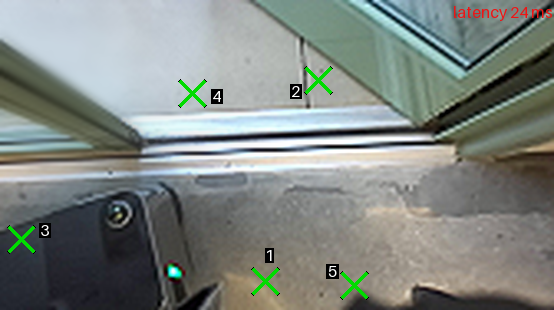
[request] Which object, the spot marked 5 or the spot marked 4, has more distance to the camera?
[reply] The spot marked 4 is farther.
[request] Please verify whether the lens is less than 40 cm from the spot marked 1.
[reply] No.
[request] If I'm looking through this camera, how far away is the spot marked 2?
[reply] It's 102.1 cm away.
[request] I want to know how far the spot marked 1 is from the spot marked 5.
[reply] Just about 26.6 cm.
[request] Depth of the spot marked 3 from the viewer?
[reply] Depth: 65.5 cm.
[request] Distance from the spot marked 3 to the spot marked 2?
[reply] My estimate is 90.7 cm.
